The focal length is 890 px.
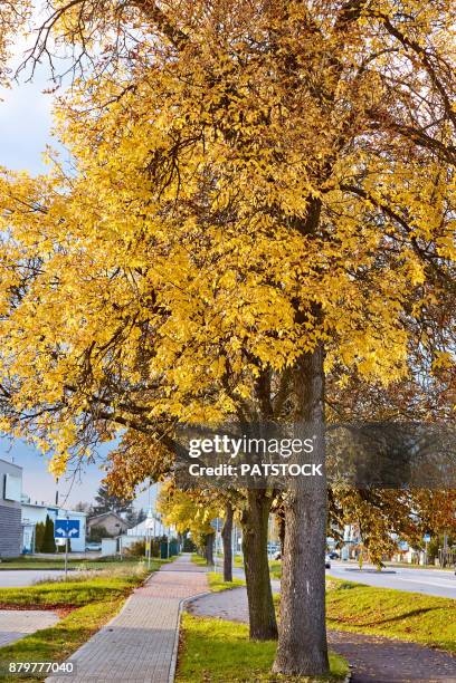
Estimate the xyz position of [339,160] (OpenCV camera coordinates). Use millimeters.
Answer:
(1378, -2250, 11078)

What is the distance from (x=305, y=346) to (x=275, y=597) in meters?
22.8

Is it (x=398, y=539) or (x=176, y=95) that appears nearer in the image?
(x=176, y=95)

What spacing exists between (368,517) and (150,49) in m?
12.3

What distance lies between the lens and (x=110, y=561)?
211ft

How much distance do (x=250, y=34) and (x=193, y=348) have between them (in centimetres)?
409

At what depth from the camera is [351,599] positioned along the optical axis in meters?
31.3

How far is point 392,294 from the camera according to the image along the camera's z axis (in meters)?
11.8

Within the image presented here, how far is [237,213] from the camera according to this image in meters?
12.1

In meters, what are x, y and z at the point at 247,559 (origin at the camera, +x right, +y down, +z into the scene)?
(0.39, 4.31, 17.62)

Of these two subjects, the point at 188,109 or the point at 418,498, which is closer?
the point at 188,109

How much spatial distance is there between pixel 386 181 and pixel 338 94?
131 centimetres

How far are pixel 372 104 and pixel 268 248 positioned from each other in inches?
103

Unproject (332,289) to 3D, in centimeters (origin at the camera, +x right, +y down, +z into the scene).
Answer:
(130, -64, 1109)

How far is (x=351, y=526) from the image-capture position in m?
21.6

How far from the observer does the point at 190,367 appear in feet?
39.2

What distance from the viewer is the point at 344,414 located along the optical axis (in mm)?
18484

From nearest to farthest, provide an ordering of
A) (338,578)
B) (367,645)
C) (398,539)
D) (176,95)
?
(176,95) < (367,645) < (398,539) < (338,578)

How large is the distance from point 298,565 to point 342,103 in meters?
6.34

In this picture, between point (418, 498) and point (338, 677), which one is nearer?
point (338, 677)

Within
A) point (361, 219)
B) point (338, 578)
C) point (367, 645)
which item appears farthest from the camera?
point (338, 578)

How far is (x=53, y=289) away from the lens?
515 inches

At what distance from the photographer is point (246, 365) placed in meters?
14.2
